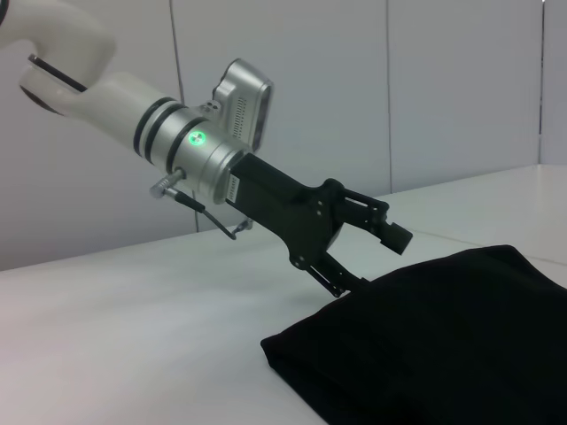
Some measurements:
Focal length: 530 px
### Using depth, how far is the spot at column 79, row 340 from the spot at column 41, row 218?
approximately 14.7 in

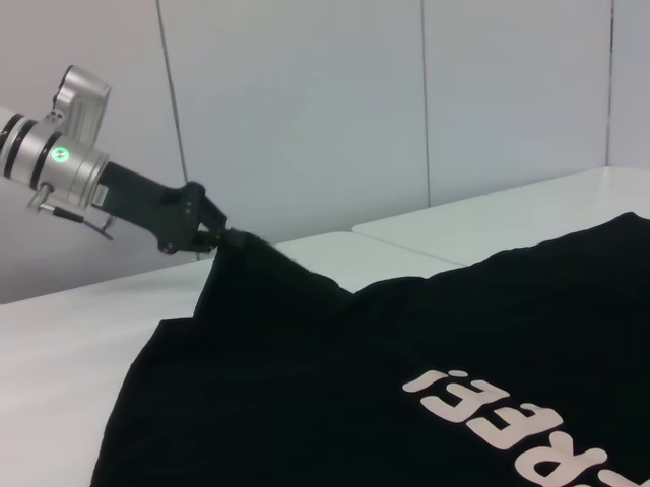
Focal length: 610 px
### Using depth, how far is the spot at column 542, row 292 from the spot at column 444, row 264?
approximately 5.6 in

